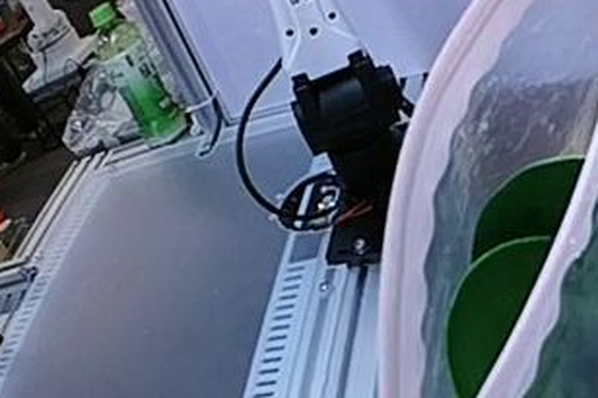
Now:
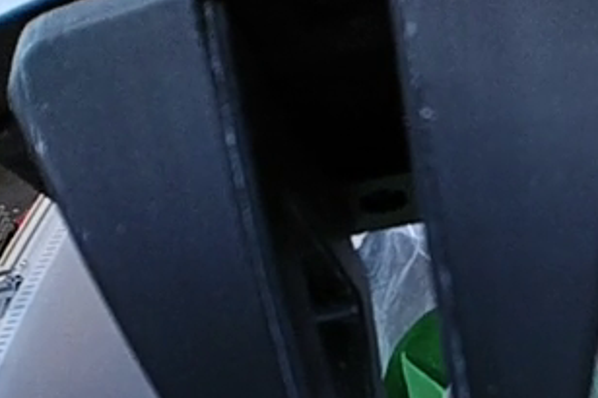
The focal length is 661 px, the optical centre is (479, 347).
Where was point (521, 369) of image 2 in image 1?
moved
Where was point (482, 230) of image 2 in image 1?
moved
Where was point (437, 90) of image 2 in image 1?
moved
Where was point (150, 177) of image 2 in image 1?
moved
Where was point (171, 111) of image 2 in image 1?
out of view
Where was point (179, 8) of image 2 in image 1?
out of view
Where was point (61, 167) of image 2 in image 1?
moved
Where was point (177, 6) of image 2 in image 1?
out of view
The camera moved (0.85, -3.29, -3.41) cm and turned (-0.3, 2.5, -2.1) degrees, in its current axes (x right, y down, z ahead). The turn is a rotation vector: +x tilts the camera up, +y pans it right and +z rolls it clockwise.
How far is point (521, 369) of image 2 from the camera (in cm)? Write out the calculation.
Same point in image 1: it moved, so can't triangulate
Depth ≈ 4.7 cm
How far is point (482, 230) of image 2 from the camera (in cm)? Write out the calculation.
Same point in image 1: it moved, so can't triangulate
Depth ≈ 4.5 cm
